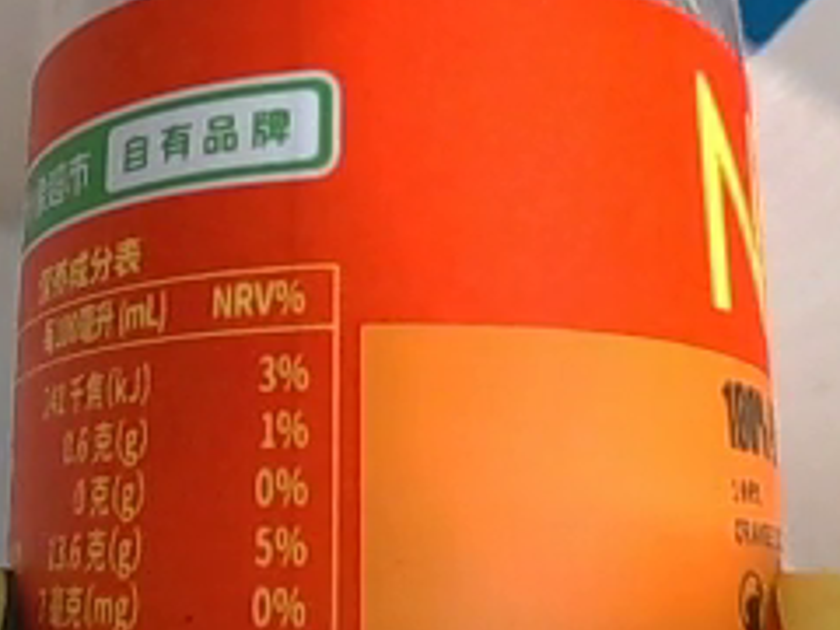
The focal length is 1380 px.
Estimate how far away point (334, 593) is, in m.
0.075
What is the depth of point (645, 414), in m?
0.082
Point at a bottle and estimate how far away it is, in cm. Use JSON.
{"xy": [393, 505], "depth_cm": 7.7}
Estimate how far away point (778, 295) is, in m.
0.430
